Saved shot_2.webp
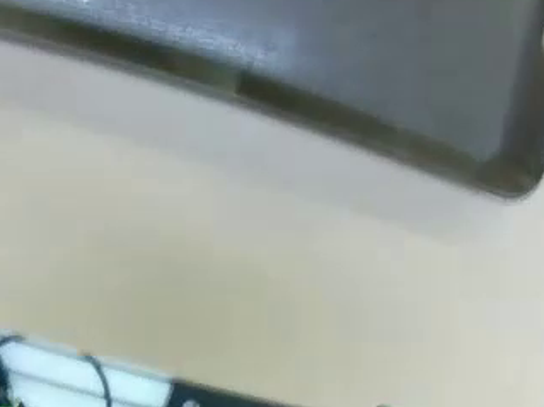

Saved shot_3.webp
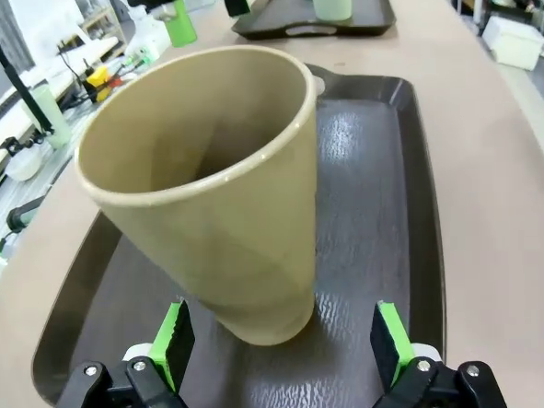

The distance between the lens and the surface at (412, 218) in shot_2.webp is 0.375 m.
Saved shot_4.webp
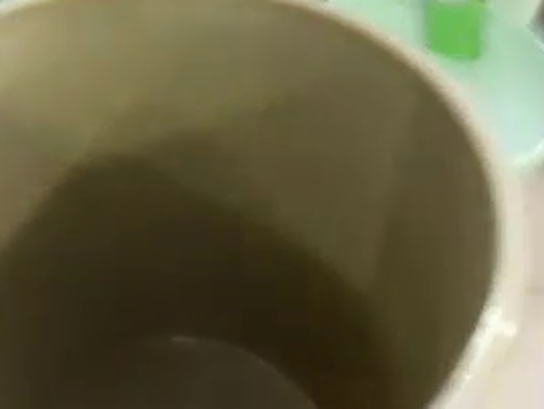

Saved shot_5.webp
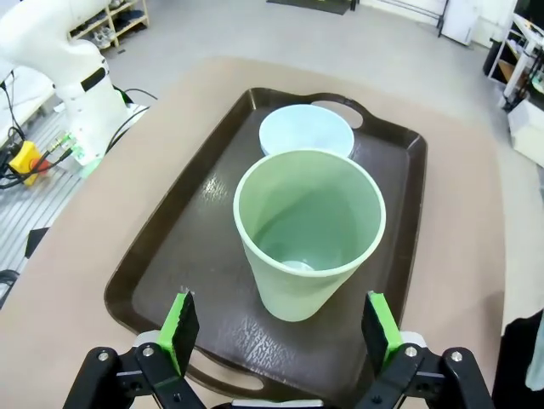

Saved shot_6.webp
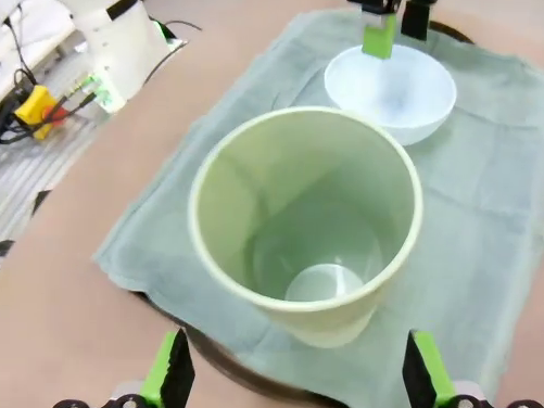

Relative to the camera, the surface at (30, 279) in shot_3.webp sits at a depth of 0.286 m.
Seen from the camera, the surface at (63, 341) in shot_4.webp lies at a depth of 0.145 m.
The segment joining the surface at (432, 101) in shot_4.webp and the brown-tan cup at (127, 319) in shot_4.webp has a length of 0.087 m.
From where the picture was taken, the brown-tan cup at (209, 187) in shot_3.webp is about 0.080 m away.
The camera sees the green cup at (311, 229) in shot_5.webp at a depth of 0.261 m.
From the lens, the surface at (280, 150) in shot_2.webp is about 0.344 m away.
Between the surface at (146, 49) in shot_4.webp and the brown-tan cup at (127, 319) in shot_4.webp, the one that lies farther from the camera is the brown-tan cup at (127, 319) in shot_4.webp.
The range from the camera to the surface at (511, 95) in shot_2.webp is 0.374 m.
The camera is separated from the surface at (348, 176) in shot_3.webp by 0.289 m.
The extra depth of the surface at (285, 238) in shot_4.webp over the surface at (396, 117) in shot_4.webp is 0.033 m.
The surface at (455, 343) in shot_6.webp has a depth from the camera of 0.243 m.
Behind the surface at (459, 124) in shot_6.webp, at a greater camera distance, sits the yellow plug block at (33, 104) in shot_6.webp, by 0.282 m.
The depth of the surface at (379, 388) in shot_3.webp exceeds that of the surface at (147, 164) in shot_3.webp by 0.030 m.
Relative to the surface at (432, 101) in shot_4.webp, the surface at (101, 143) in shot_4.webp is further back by 0.033 m.
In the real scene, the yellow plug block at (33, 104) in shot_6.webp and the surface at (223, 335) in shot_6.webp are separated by 0.614 m, point to point.
